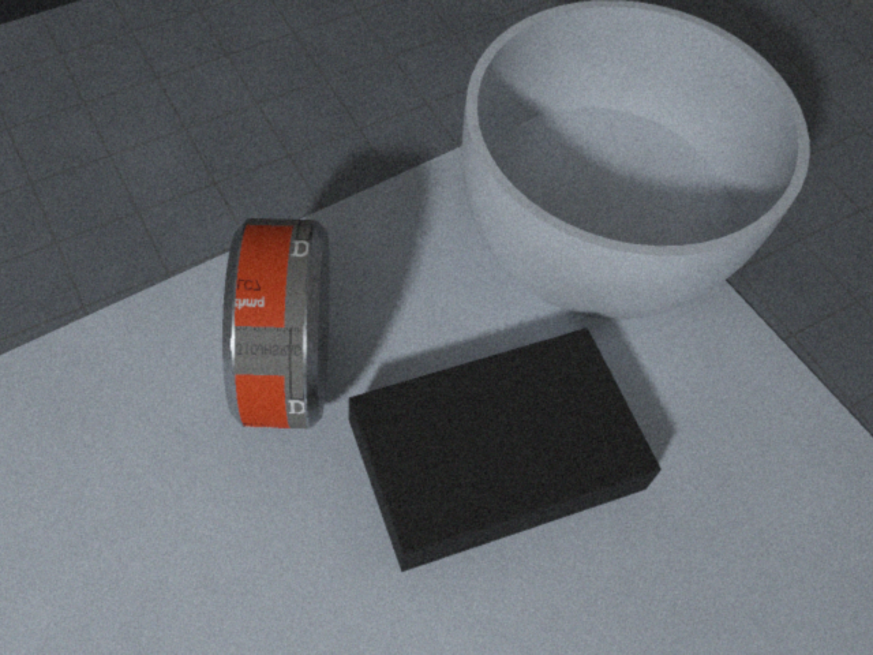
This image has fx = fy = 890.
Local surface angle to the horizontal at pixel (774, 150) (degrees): 87
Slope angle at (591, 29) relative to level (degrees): 89
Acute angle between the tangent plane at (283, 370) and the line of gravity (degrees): 34
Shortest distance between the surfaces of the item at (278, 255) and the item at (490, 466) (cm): 1.1
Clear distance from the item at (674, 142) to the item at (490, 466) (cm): 1.3
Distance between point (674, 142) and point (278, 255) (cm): 24.5
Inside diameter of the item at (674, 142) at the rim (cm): 14.2
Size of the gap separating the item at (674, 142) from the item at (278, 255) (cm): 7.1
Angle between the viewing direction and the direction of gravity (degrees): 31
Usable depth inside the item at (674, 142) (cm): 6.0
